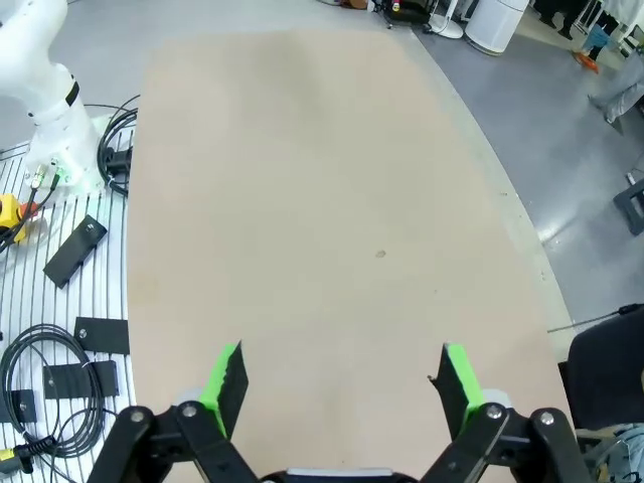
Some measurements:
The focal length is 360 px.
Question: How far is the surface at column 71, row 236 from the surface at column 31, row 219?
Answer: Approx. 0.149 meters.

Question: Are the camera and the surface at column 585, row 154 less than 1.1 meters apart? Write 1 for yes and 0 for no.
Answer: 0

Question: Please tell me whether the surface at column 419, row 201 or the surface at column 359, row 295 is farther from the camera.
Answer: The surface at column 419, row 201.

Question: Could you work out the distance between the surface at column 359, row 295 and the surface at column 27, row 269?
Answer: Approx. 0.651 meters.

